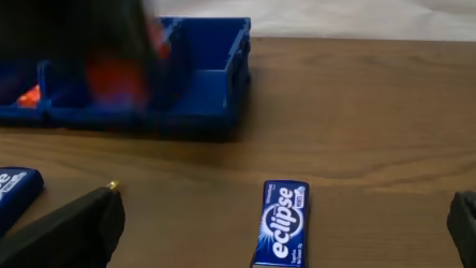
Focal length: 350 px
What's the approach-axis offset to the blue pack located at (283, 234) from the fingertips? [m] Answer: Approx. 0.093m.
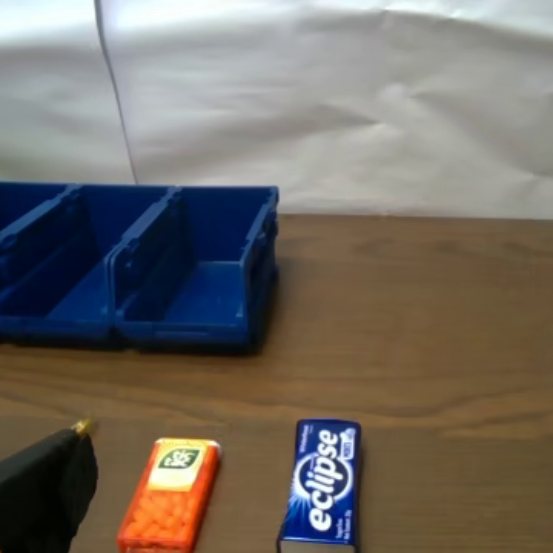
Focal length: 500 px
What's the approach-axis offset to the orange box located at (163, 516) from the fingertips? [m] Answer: Approx. 0.091m.
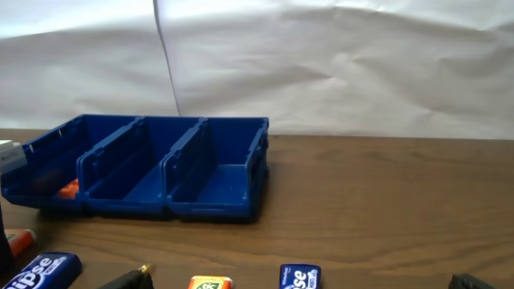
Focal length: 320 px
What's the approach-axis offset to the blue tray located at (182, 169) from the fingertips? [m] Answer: Approx. 0.270m.
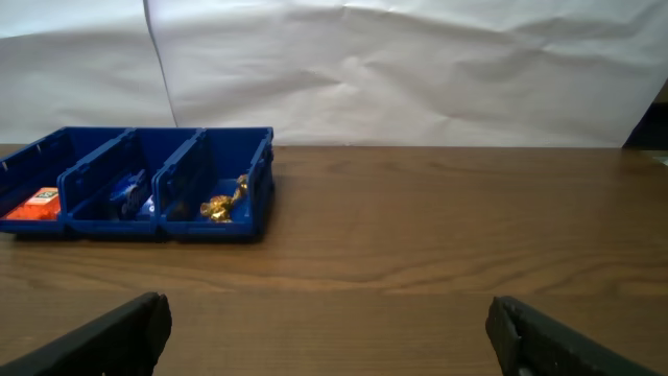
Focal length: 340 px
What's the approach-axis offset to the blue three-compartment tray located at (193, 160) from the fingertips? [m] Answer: Approx. 0.314m.
